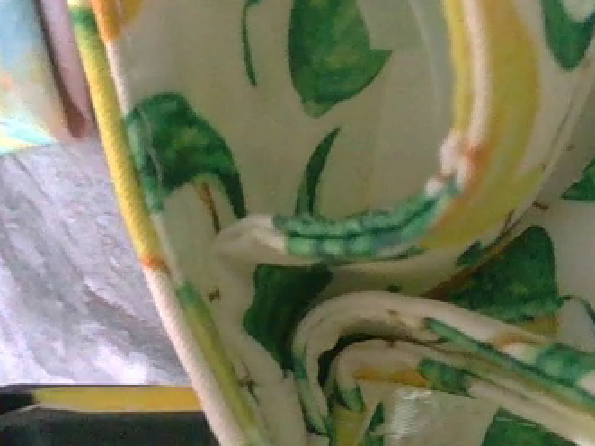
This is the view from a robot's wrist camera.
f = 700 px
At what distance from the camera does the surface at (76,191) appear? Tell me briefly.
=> Roughly 24.9 centimeters.
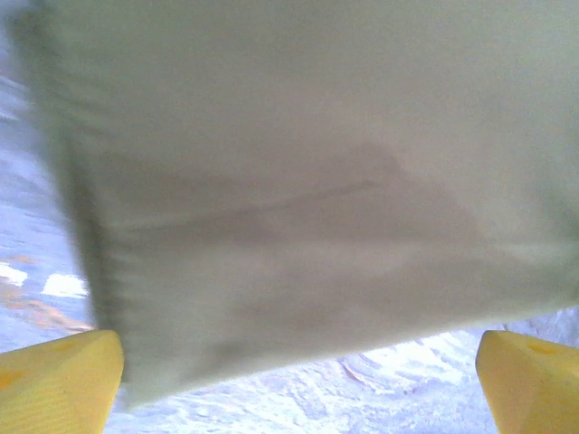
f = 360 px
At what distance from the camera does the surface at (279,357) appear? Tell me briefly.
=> Roughly 18.3 centimeters.
